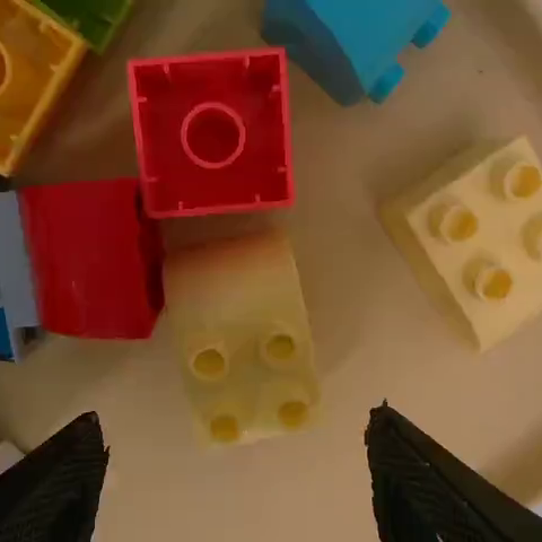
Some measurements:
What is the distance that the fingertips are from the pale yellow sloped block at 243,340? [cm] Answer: Around 2.1 centimeters, I'd say.
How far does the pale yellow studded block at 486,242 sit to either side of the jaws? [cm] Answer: 5.8 centimeters right to line up with the pale yellow studded block at 486,242.
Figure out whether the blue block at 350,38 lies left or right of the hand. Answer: From what I can see, right.
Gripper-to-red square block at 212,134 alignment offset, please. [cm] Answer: Move the gripper 0.5 centimeters left and 5.8 centimeters up.
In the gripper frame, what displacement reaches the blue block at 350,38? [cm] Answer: In the end effector's own frame, reaching the blue block at 350,38 takes a move of 2.2 centimeters right, 7.7 centimeters up and 2.9 centimeters forward.
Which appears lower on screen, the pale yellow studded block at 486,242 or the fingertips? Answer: The fingertips are lower in the photo.
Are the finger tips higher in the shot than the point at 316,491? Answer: Yes.
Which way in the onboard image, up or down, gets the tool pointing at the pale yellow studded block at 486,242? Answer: Needs to go up.
